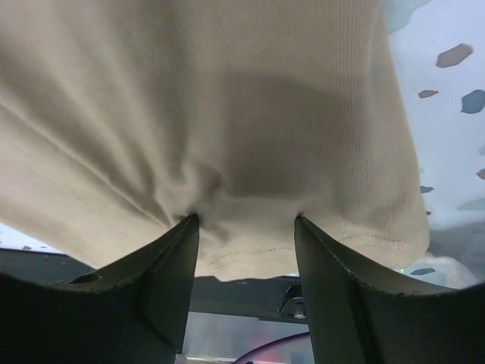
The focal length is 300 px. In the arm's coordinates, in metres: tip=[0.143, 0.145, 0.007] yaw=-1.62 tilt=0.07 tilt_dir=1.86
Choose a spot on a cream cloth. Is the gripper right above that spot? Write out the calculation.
Cream cloth: at (246, 114)
Going straight down, the gripper lands at: (245, 222)
Gap right in the picture ≈ 0.001 m
Gap up in the picture ≈ 0.065 m
Picture right, in the arm's axes = (cos(yaw), sin(yaw)) = (cos(-1.62), sin(-1.62)) = (-0.049, -0.999)
Picture up, in the arm's axes = (-sin(yaw), cos(yaw)) = (0.999, -0.049)
Move = gap right · picture right + gap up · picture up = 0.001 · (-0.049, -0.999) + 0.065 · (0.999, -0.049) = (0.065, -0.004) m
New position = tip + move = (0.143, 0.145) + (0.065, -0.004) = (0.208, 0.141) m
Length of the move = √(0.065² + (-0.004)²) = 0.065 m
Lined up (within 0.02 m)? 0.065 ≥ 0.02, so no
